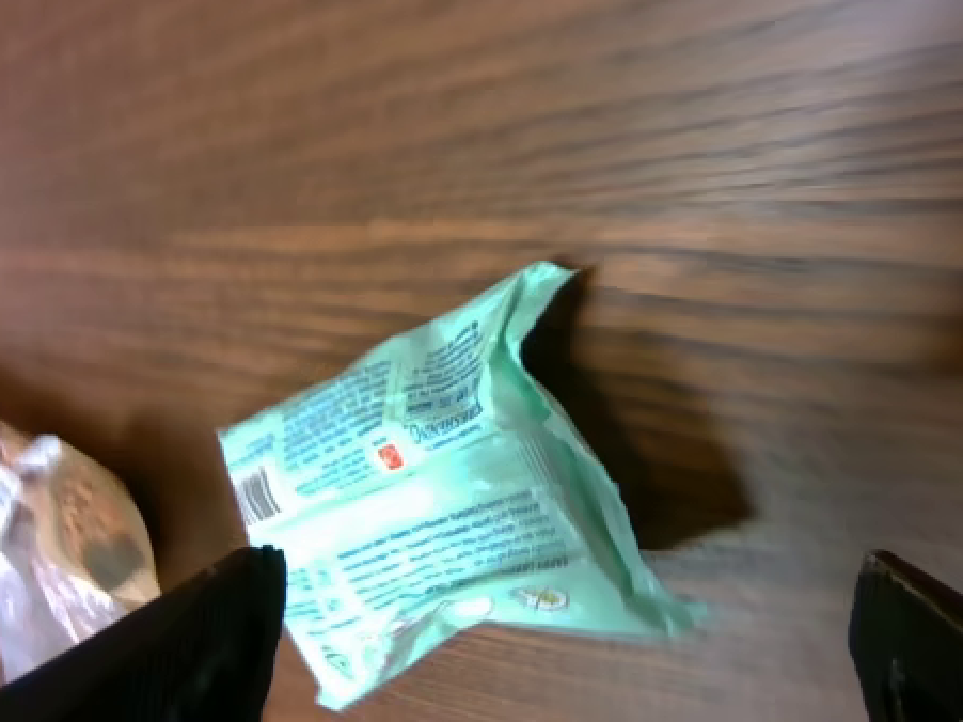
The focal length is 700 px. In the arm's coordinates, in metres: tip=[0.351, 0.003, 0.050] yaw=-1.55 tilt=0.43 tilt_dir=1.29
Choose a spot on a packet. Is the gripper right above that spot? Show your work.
Packet: pixel (425, 488)
Spot straight below the gripper: (677, 425)
Error right in the picture ≈ -0.044 m
Error up in the picture ≈ -0.011 m
Picture right, in the arm's axes = (cos(yaw), sin(yaw)) = (cos(-1.55), sin(-1.55)) = (0.021, -1.000)
Picture up, in the arm's axes = (-sin(yaw), cos(yaw)) = (1.000, 0.021)
Move = error right × picture right + error up × picture up = -0.044 × (0.021, -1.000) + (-0.011) × (1.000, 0.021) = (-0.012, 0.044) m
New position = tip + move = (0.351, 0.003) + (-0.012, 0.044) = (0.339, 0.047) m
Length of the move = √((-0.012)² + 0.044²) = 0.046 m
Lined up (within 0.02 m)? 0.046 ≥ 0.02, so no
